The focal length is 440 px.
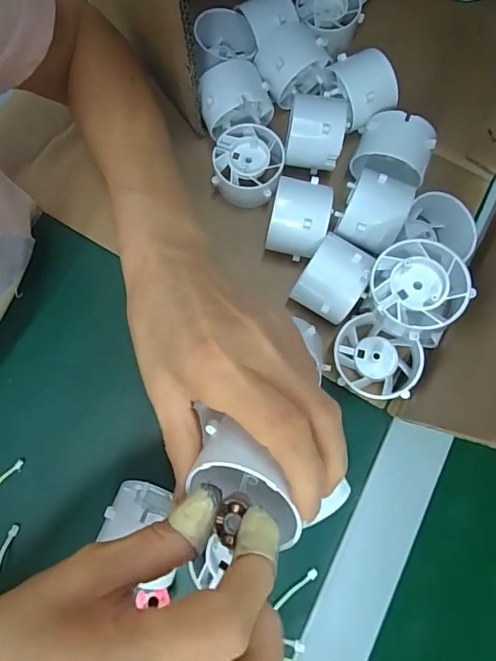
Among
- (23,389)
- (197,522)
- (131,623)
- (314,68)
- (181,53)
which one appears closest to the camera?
(131,623)

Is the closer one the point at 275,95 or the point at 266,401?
the point at 266,401

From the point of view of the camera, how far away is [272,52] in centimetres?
27.6

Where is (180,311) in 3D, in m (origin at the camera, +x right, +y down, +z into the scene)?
(-0.030, -0.011, 0.194)

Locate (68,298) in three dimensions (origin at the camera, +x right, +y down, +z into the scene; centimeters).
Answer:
(-14.1, -2.9, 34.1)

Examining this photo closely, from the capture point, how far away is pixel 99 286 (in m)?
0.336

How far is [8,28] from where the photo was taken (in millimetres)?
192

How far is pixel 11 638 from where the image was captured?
0.541 feet

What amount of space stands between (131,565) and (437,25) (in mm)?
434

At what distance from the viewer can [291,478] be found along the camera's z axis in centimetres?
17.2

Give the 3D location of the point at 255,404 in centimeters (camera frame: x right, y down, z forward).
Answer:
(0.3, 2.5, 16.9)

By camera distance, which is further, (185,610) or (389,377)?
(389,377)

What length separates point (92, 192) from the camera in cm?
31.5

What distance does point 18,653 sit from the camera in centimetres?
16.1

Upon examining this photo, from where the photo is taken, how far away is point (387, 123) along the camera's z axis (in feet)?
0.892

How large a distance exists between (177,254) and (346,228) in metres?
0.115

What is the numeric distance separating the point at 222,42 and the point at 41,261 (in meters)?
0.223

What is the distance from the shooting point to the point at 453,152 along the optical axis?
314 millimetres

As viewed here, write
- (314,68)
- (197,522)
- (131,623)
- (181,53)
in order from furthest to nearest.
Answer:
1. (314,68)
2. (181,53)
3. (197,522)
4. (131,623)

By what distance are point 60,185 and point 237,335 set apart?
0.224 m

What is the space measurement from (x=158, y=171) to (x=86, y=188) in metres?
0.110

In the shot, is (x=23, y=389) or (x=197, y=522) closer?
(x=197, y=522)
